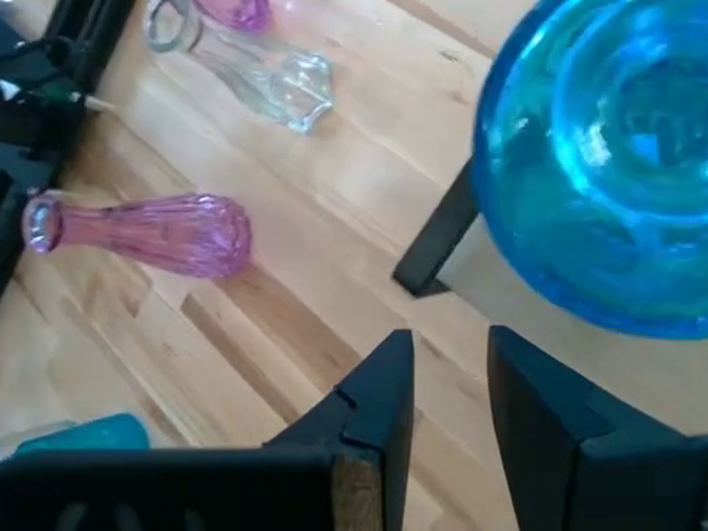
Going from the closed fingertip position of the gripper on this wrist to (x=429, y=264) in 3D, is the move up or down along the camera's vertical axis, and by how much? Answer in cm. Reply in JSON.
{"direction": "up", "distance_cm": 1.9}

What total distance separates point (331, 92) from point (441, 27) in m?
0.095

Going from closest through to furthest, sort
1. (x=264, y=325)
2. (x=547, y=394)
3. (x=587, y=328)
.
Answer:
(x=547, y=394) < (x=587, y=328) < (x=264, y=325)

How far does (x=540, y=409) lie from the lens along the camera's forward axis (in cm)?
7.0

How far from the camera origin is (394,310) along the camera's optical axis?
345 mm

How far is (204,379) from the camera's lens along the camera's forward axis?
0.433 m

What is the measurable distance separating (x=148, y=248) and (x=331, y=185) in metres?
0.138

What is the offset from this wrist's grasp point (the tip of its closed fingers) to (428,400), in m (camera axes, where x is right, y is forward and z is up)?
(0.031, 0.224, -0.076)

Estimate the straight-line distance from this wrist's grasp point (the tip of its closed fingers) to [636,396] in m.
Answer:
0.081

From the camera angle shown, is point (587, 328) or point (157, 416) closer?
point (587, 328)

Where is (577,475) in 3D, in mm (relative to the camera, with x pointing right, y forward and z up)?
(29, 59, -27)

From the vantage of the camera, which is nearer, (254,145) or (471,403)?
(471,403)

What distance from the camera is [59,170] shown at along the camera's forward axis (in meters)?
0.515

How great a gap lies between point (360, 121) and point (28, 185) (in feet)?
1.210

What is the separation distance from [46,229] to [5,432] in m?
0.410

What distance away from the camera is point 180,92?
449mm

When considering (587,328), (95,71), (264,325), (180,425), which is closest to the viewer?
(587,328)

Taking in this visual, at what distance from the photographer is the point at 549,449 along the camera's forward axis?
0.067 meters

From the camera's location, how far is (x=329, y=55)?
0.372m

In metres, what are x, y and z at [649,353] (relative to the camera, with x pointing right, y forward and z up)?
(0.094, 0.142, -0.028)

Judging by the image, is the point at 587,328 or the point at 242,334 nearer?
the point at 587,328

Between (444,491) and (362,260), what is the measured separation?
0.569 feet

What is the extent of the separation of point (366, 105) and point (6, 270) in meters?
0.460

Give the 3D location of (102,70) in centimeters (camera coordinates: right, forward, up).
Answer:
(-24.6, 49.7, 19.3)

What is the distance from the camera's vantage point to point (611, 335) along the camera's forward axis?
0.147 meters

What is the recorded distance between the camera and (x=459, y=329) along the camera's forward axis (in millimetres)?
320

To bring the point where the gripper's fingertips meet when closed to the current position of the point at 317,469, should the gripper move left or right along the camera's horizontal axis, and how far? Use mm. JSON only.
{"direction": "left", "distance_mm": 25}
